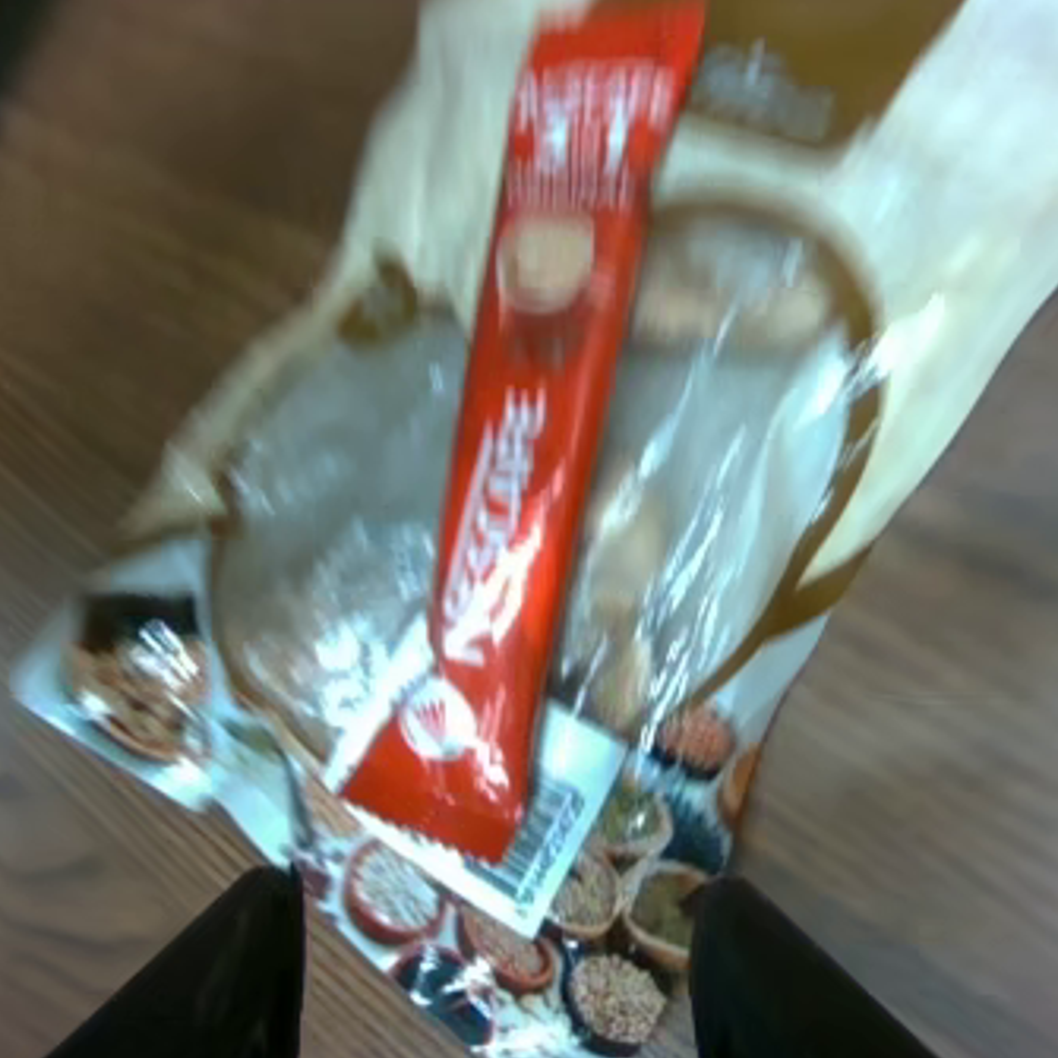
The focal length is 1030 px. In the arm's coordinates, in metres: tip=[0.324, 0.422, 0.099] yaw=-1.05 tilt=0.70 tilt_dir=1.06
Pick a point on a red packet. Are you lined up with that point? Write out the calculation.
Red packet: at (440, 775)
Going straight down, the gripper lands at: (720, 825)
Offset right in the picture ≈ -0.045 m
Offset up in the picture ≈ 0.008 m
Picture right, in the arm's axes = (cos(yaw), sin(yaw)) = (cos(-1.05), sin(-1.05)) = (0.498, -0.867)
Picture up, in the arm's axes = (-sin(yaw), cos(yaw)) = (0.867, 0.498)
Move = offset right × picture right + offset up × picture up = -0.045 × (0.498, -0.867) + 0.008 × (0.867, 0.498) = (-0.015, 0.043) m
Target = tip + move = (0.324, 0.422) + (-0.015, 0.043) = (0.309, 0.465) m
Length of the move = √((-0.015)² + 0.043²) = 0.046 m
Lined up (within 0.02 m)? 0.046 ≥ 0.02, so no
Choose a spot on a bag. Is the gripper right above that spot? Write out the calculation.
Bag: at (933, 124)
Going straight down, the gripper lands at: (720, 825)
Offset right in the picture ≈ 0.041 m
Offset up in the picture ≈ 0.124 m
Picture right, in the arm's axes = (cos(yaw), sin(yaw)) = (cos(-1.05), sin(-1.05)) = (0.498, -0.867)
Picture up, in the arm's axes = (-sin(yaw), cos(yaw)) = (0.867, 0.498)
Move = offset right × picture right + offset up × picture up = 0.041 × (0.498, -0.867) + 0.124 × (0.867, 0.498) = (0.128, 0.026) m
Target = tip + move = (0.324, 0.422) + (0.128, 0.026) = (0.452, 0.448) m
Length of the move = √(0.128² + 0.026²) = 0.131 m
Lined up (within 0.02 m)? 0.131 ≥ 0.02, so no
